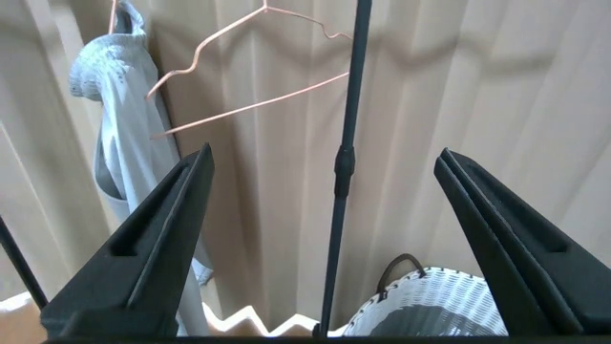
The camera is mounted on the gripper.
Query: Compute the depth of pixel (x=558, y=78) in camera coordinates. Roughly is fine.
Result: 22 inches
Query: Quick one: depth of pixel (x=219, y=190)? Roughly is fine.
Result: 31 inches
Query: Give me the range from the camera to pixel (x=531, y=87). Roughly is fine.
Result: 23 inches
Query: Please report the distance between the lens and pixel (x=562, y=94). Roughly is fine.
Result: 23 inches
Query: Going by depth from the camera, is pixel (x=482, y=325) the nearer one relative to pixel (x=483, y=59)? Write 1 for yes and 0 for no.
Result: 0
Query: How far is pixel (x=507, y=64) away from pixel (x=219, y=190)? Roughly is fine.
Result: 27 inches
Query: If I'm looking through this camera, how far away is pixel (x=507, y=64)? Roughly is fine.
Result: 22 inches
